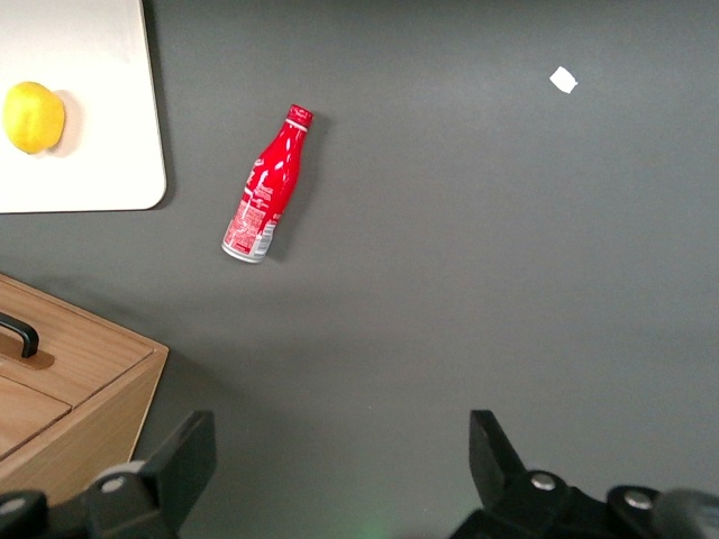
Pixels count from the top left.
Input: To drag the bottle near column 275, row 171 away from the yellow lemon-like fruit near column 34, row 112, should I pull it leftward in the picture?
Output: No
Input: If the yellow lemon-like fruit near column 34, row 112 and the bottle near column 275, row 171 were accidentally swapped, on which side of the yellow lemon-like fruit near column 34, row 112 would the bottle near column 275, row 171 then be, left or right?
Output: Left
